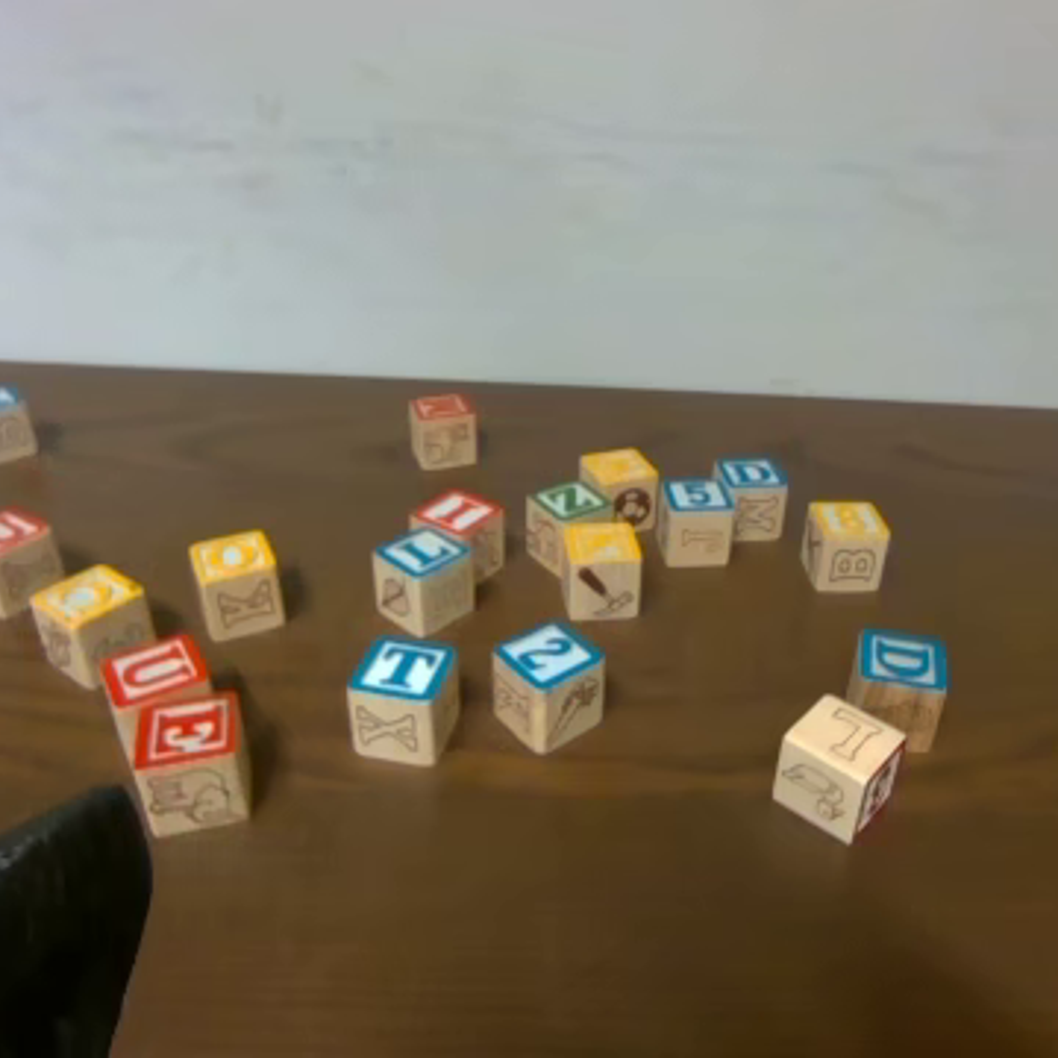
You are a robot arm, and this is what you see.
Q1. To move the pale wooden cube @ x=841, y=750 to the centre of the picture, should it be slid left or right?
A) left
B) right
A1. A

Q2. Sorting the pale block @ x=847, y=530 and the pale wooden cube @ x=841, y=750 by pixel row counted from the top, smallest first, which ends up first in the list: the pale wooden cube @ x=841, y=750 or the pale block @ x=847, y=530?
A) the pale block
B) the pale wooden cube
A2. A

